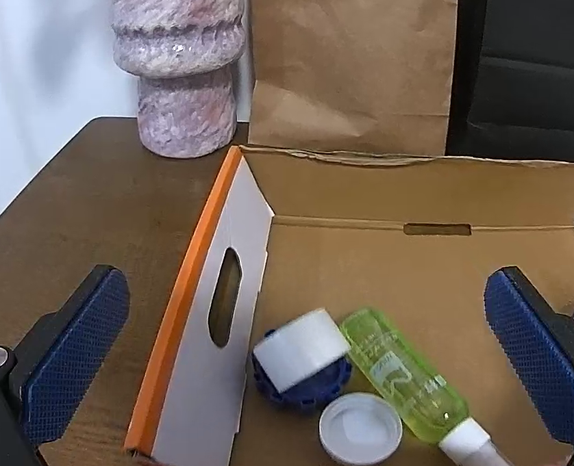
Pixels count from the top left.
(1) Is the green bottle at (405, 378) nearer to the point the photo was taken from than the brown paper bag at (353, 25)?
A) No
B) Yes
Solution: B)
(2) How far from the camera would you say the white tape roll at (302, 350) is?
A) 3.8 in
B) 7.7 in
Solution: B)
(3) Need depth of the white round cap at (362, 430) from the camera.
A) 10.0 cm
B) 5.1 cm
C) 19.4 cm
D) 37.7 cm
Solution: C)
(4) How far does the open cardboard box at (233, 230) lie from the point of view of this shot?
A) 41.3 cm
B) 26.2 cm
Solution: B)
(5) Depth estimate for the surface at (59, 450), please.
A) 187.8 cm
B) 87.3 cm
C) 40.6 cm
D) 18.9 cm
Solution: D)
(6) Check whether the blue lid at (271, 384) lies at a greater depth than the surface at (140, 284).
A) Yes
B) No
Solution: B)
